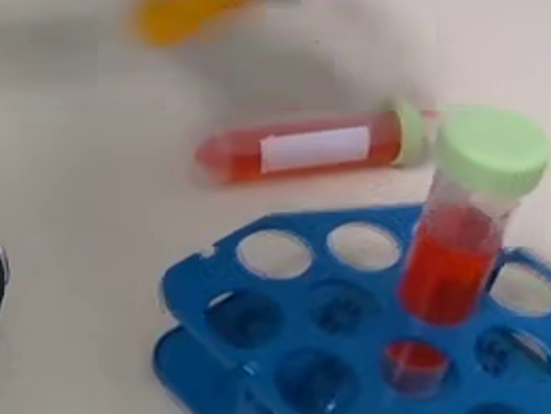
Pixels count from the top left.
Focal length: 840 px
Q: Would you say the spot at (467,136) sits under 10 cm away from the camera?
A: Nope
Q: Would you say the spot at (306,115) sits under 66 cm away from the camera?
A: Yep
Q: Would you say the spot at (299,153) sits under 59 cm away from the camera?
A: Yep
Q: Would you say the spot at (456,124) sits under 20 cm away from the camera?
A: Nope
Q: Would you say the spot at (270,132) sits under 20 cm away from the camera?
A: Nope
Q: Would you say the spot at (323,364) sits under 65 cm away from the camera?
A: Yep
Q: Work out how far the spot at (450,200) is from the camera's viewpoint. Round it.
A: 27 cm
